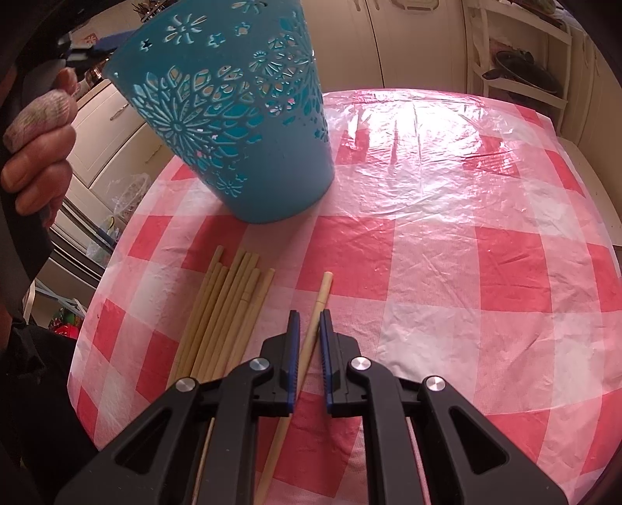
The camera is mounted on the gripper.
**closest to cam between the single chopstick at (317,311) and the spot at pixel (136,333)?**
Closer: the single chopstick at (317,311)

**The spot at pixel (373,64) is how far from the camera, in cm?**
It's 71.6 cm away.

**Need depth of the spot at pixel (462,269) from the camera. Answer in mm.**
About 120 mm from the camera.

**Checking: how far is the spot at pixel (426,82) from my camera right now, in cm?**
I'd say 70.3 cm.

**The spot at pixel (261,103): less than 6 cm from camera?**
nope

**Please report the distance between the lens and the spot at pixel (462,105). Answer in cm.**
It's about 19.2 cm away.

